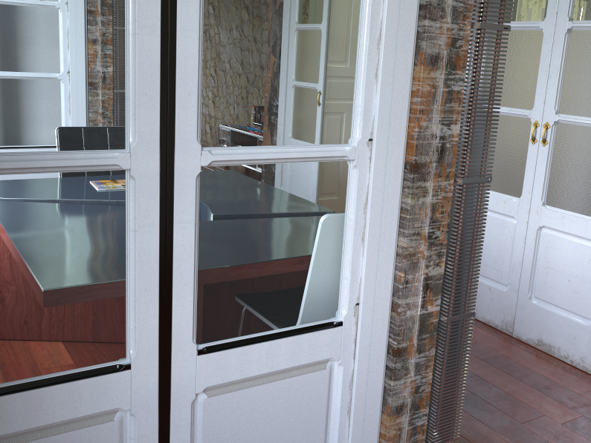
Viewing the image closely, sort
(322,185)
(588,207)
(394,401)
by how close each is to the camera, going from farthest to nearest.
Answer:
(588,207) → (394,401) → (322,185)

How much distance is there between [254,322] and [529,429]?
157 centimetres

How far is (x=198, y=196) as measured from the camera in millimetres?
1404

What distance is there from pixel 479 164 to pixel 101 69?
1003 millimetres

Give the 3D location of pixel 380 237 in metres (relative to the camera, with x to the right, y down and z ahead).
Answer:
(0.22, 0.04, 1.67)

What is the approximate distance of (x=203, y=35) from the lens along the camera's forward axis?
1330mm

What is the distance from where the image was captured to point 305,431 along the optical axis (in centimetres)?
173

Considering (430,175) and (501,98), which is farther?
(501,98)

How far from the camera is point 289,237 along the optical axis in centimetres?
156

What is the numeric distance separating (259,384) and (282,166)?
21.2 inches

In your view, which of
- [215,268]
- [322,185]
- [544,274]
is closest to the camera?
[215,268]

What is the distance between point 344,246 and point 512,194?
6.67ft

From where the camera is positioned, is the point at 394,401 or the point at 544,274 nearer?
the point at 394,401

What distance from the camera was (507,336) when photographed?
3.47 metres

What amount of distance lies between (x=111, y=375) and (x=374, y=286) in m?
0.68

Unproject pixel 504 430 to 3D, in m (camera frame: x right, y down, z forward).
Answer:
(0.82, 0.82, 2.58)

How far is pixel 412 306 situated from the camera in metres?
1.77

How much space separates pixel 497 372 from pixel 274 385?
1.76 meters

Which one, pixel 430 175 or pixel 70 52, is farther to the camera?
pixel 430 175

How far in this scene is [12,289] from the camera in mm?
1257

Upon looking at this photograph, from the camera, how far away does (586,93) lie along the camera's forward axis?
298 cm

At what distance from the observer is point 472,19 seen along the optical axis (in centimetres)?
165

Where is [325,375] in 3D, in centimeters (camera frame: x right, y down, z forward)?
(8, 40, 172)
